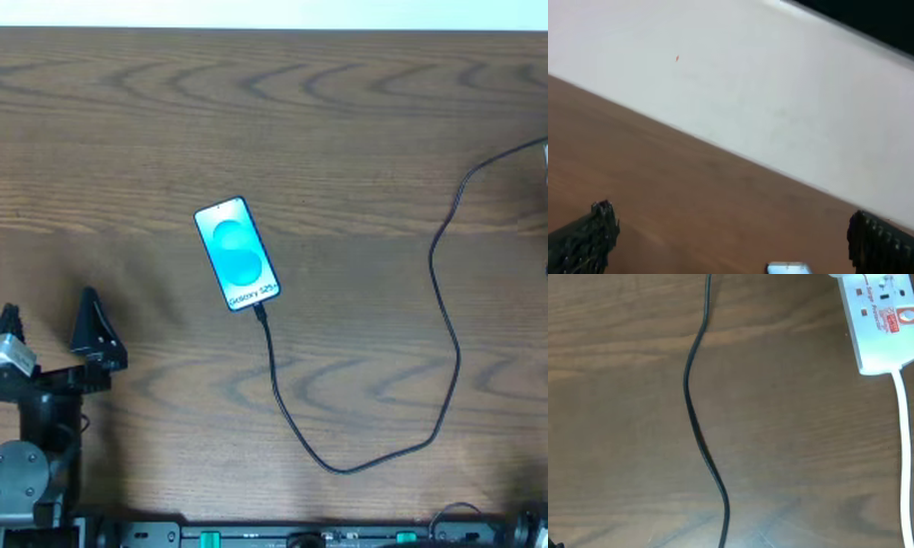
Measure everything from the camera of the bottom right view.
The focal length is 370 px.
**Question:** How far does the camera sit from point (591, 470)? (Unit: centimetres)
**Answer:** About 41.4 cm.

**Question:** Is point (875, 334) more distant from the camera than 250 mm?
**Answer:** yes

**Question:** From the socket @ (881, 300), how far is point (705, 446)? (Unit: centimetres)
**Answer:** approx 23.1 cm

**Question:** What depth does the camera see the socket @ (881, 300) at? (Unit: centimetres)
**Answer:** Roughly 36.3 cm.

